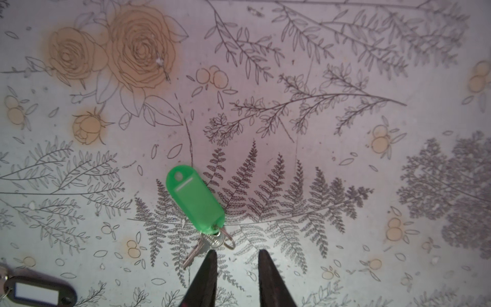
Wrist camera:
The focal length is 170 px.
> Operator question: is the green-tagged key at column 195, row 197 on the right of the gripper?
No.
> Tell me the gap between the fingertips and the black-rimmed key at column 40, row 291.
About 15.7 cm.
> From what the wrist cam shows, up or down to be dead-on the green-tagged key at column 195, row 197?
Up.
